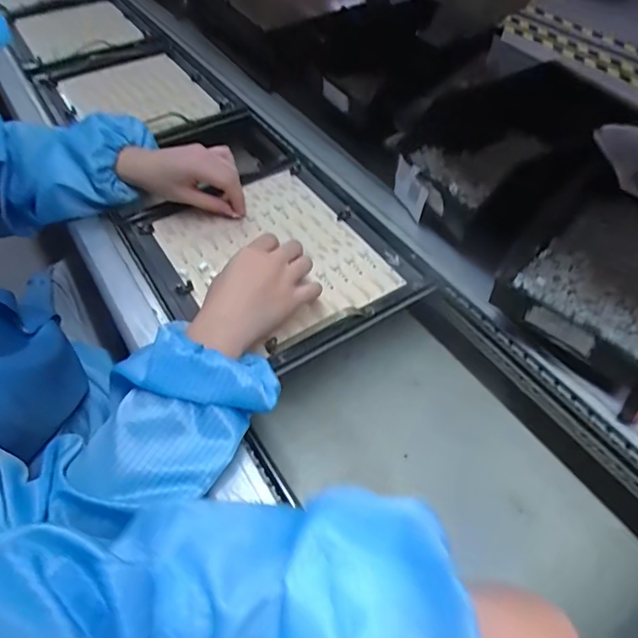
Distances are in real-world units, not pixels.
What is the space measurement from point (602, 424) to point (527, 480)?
112mm

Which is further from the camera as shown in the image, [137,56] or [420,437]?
[137,56]

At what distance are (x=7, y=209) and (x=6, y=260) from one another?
12.3 cm

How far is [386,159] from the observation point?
2.177 feet

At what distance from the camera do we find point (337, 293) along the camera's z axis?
0.54 metres

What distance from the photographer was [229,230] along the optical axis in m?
0.60

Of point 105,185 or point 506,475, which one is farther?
point 105,185

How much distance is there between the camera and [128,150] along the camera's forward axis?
22.87 inches

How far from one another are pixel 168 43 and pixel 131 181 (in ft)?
1.51

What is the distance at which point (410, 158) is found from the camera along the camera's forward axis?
58.1 cm

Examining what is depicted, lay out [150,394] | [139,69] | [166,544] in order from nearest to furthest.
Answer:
[166,544]
[150,394]
[139,69]

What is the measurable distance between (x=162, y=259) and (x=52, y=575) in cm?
39.5

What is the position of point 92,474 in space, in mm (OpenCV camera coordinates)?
(-179, 123, 377)

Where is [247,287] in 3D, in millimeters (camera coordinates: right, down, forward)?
(-66, -29, 445)

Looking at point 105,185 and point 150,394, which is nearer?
point 150,394

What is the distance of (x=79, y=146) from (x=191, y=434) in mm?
376

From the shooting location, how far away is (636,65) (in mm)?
2234

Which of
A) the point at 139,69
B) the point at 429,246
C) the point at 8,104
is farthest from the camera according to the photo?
the point at 139,69

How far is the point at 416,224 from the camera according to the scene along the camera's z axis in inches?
23.12

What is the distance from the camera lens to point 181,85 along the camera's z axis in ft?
2.75

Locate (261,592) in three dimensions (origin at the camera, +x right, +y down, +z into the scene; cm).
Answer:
(-3.3, 15.6, 27.2)

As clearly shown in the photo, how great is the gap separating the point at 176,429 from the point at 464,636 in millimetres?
246

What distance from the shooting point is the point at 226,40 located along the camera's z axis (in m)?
0.86
